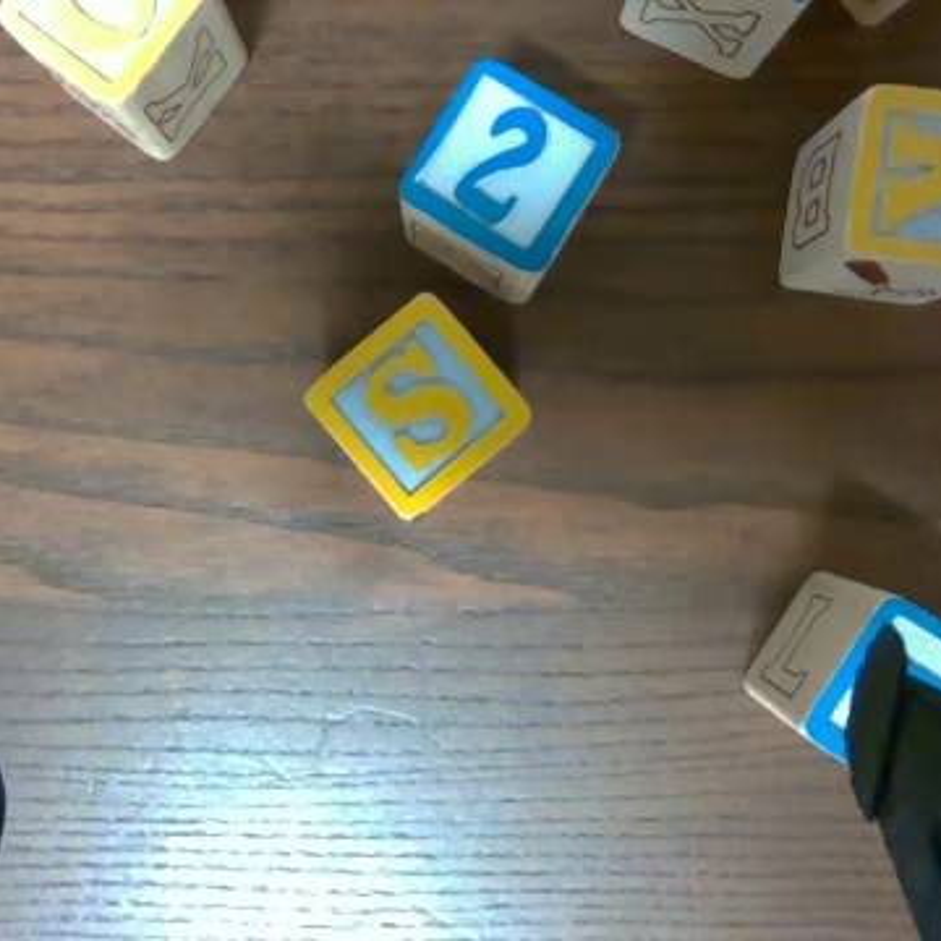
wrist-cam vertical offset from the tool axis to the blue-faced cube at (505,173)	up 56 mm
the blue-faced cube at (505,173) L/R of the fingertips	right
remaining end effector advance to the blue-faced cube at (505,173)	86 mm
